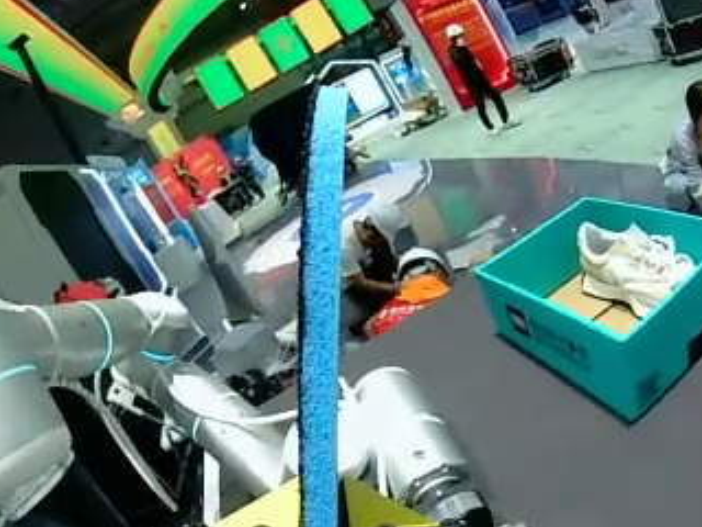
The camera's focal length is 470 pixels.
camera range to the spot at (137, 233):
653 centimeters
camera range to the spot at (527, 95):
718 centimeters
camera range to the spot at (270, 178):
835 centimeters
camera range to the spot at (80, 5):
597 centimeters
camera range to the spot at (62, 225):
472 centimeters
